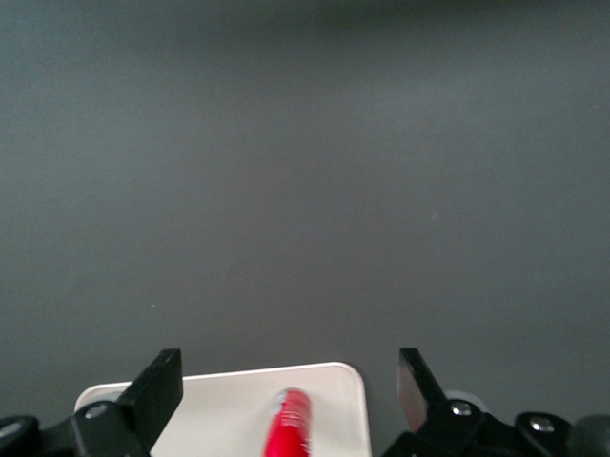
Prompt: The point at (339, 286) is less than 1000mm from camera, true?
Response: Yes

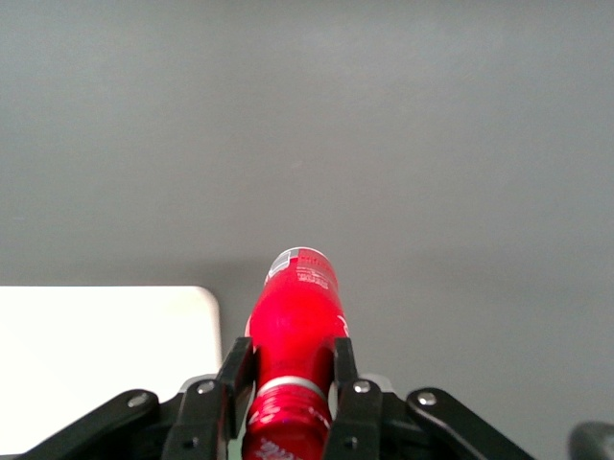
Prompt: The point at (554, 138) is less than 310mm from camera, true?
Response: No

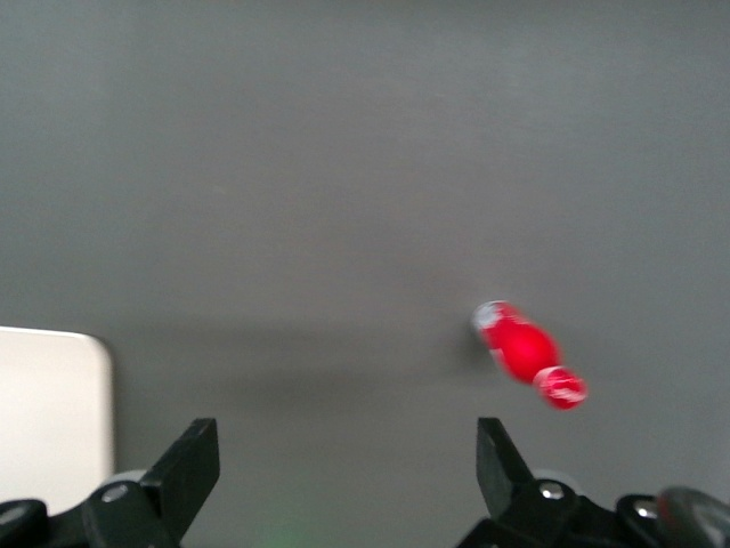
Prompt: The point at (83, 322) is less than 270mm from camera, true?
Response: No

